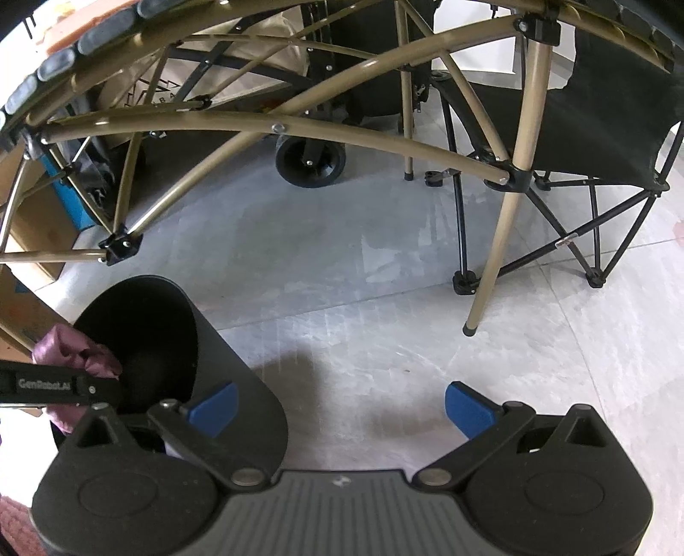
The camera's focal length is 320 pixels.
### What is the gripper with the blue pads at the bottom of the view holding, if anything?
Nothing, its jaws are open

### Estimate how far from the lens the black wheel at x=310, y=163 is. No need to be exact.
Approximately 26 in

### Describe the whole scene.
A gripper with blue pads is open above a grey tiled floor, beneath a folding table with tan metal legs. At the left, a second gripper holds a purple cloth at the mouth of a dark bin. A black folding chair stands at the right, and a black wheel and some cardboard boxes can be seen further back.

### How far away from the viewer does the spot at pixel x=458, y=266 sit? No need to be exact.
Approximately 22 in

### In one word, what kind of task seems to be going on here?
Tidying

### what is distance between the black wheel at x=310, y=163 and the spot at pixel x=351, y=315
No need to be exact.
Approximately 15 in

